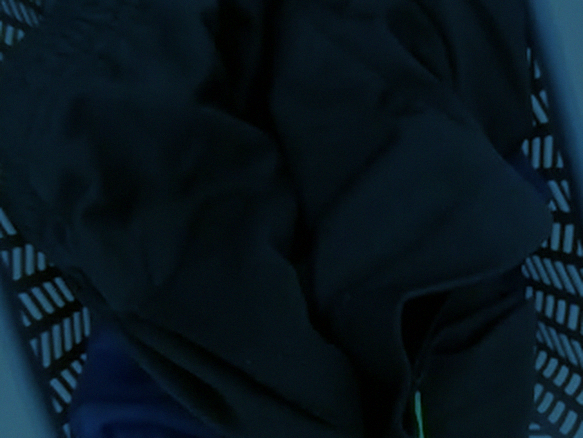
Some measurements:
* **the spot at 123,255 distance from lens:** 15.0 cm
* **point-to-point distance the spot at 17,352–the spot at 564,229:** 21.3 cm
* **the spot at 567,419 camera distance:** 25.2 cm
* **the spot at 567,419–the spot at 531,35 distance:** 15.8 cm
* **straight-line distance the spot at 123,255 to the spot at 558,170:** 16.3 cm
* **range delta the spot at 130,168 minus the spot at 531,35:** -6.5 cm
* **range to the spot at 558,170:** 23.2 cm
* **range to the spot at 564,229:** 24.1 cm
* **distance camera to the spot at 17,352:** 22.9 cm
